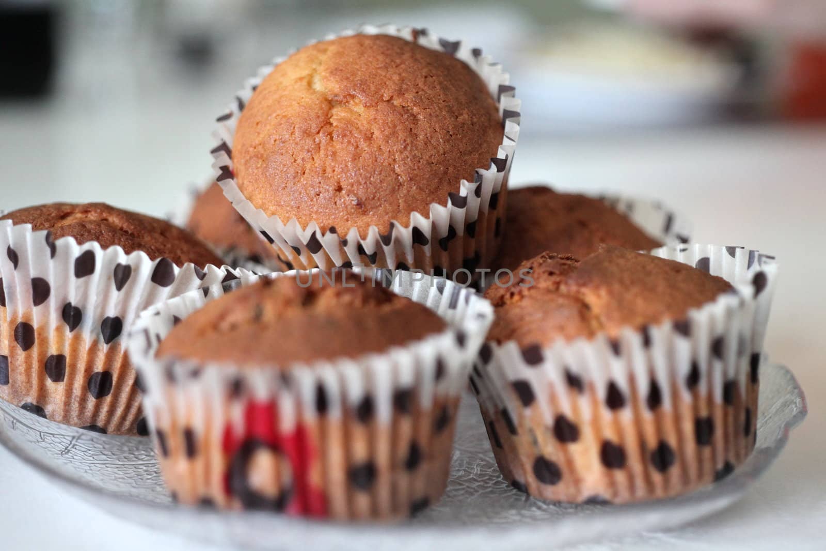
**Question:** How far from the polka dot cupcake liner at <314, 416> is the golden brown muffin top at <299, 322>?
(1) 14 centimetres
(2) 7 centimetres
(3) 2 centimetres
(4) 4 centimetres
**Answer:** (3)

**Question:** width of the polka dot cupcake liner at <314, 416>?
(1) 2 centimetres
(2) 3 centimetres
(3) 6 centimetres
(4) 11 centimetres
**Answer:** (3)

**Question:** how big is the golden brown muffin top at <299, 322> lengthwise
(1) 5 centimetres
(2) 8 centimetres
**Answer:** (1)

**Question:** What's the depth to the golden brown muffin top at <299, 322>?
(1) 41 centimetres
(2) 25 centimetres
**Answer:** (2)

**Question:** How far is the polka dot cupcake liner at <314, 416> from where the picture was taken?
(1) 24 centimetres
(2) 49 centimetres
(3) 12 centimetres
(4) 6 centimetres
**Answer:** (1)

